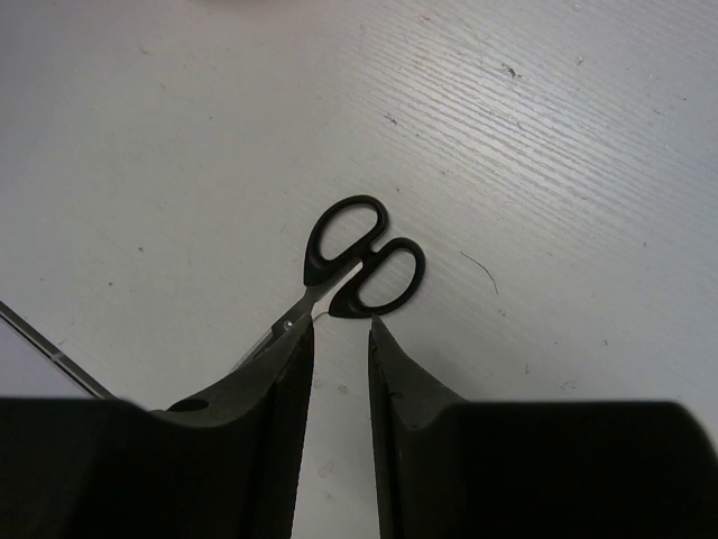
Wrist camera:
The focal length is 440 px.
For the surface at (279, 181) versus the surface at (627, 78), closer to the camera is the surface at (627, 78).
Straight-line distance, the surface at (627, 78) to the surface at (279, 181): 17.9 cm.
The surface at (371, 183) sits 23.6 cm from the camera.
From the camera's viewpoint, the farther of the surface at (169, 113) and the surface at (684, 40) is the surface at (169, 113).
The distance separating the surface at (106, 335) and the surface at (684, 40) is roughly 36.3 cm.
